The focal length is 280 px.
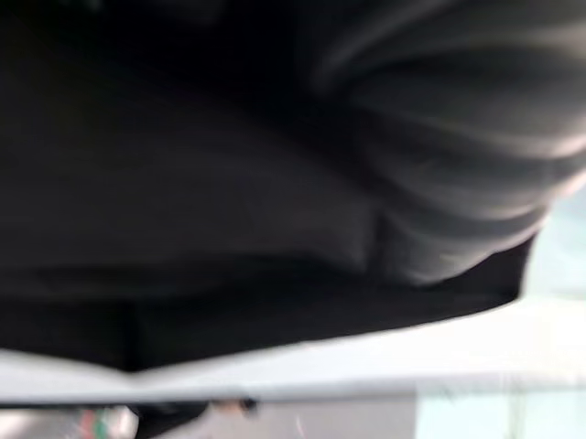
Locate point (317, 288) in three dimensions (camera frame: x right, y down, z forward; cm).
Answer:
(0.8, 2.8, 12.8)

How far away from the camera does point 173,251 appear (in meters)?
0.105

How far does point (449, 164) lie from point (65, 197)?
12.0cm

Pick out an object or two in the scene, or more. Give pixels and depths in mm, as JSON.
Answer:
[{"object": "black cloth", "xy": [230, 137], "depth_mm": 88}]

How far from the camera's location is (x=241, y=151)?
0.297 ft

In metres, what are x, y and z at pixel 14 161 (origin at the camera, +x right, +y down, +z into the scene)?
(-0.086, -0.020, 0.083)

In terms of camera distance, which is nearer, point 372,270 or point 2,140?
point 2,140

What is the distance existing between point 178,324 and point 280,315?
46mm

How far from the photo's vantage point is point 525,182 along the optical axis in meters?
0.081

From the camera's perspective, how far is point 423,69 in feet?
0.215

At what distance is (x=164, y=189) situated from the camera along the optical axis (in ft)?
0.308

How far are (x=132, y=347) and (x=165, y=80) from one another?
0.369ft

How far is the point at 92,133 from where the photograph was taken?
0.083m

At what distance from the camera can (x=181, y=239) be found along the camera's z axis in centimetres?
10.3

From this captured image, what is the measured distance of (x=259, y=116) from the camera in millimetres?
87

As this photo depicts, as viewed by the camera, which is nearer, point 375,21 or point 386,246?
point 375,21

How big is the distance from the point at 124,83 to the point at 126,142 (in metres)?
0.017

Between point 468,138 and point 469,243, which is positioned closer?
point 468,138
